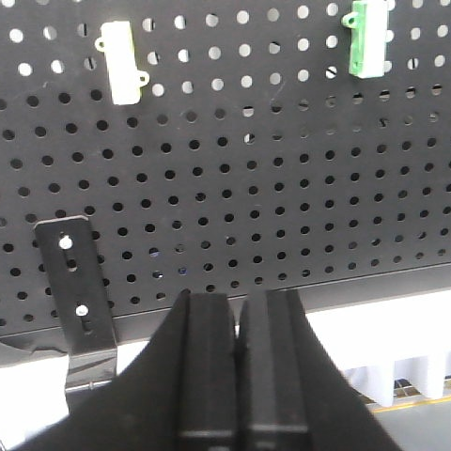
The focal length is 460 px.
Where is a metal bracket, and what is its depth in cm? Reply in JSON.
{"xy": [66, 244], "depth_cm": 26.8}
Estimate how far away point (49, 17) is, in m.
0.230
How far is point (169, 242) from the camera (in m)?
0.283
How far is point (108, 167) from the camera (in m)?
0.259
